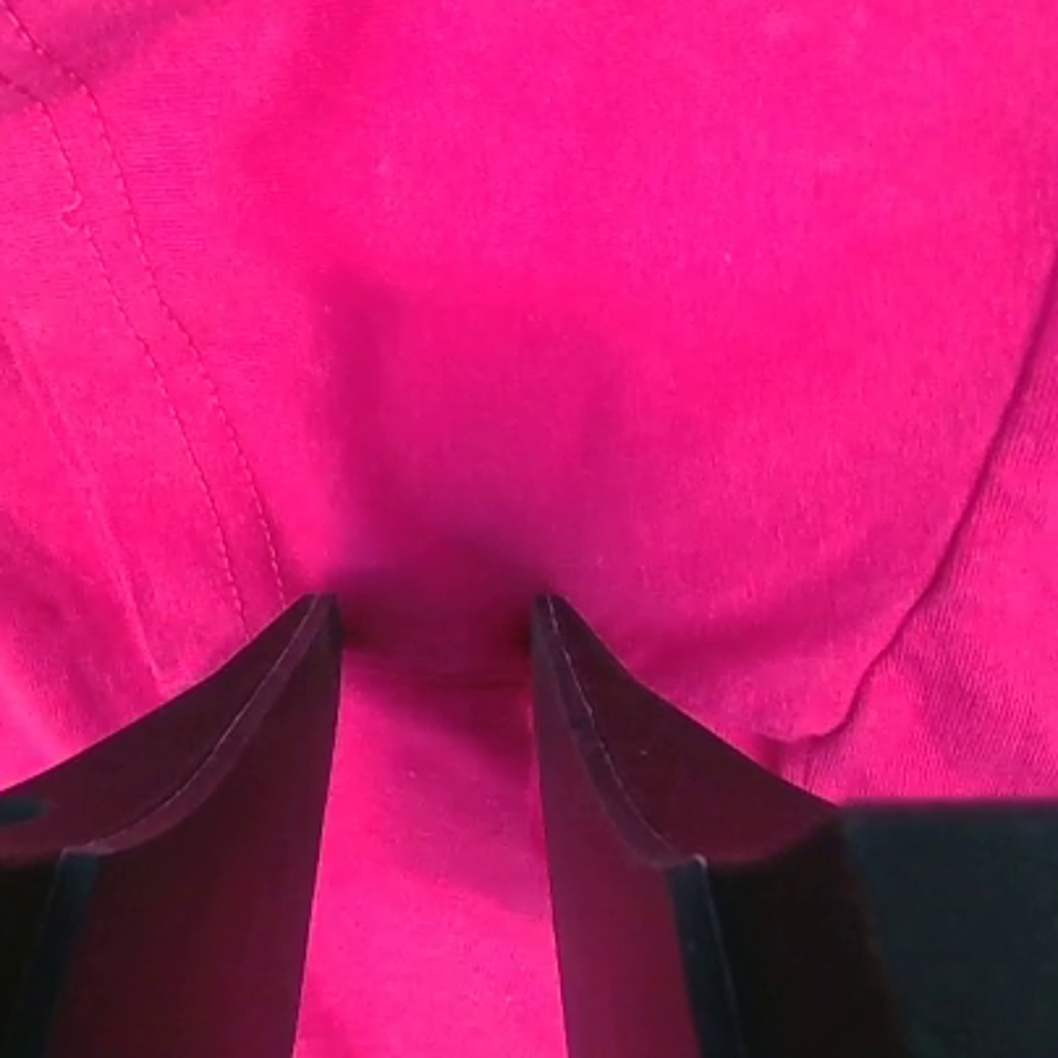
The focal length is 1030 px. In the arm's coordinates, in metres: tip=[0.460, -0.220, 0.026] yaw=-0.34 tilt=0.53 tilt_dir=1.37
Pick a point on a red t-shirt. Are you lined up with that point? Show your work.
Red t-shirt: pixel (763, 257)
Where the gripper would land: (432, 621)
Offset right in the image: about 0.043 m
Offset up in the image: about 0.053 m
Image right, in the arm's axes = (cos(yaw), sin(yaw)) = (cos(-0.34), sin(-0.34)) = (0.943, -0.333)
Image up, in the arm's axes = (-sin(yaw), cos(yaw)) = (0.333, 0.943)
Move = offset right * image right + offset up * image up = 0.043 * (0.943, -0.333) + 0.053 * (0.333, 0.943) = (0.058, 0.036) m
Goal = tip + move = (0.460, -0.220) + (0.058, 0.036) = (0.518, -0.184) m
Length of the move = sqrt(0.058^2 + 0.036^2) = 0.068 m
Lined up (within 0.02 m)? 0.068 >= 0.02, so no
